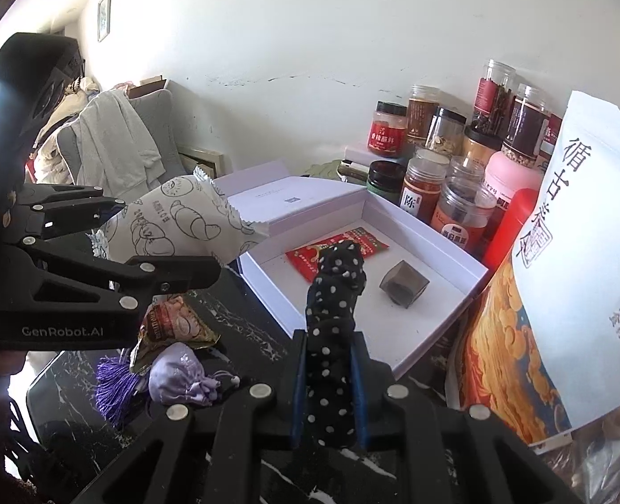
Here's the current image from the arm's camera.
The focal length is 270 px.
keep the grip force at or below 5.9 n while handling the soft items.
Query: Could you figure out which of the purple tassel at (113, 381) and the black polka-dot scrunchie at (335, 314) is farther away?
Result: The purple tassel
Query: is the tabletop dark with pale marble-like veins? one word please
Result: yes
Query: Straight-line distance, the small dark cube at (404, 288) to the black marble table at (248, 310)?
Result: 18.3 centimeters
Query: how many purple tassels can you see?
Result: just one
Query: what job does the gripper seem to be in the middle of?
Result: moving small items into or out of a box
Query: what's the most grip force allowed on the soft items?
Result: 5.9 n
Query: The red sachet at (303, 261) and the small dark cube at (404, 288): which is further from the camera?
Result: The red sachet
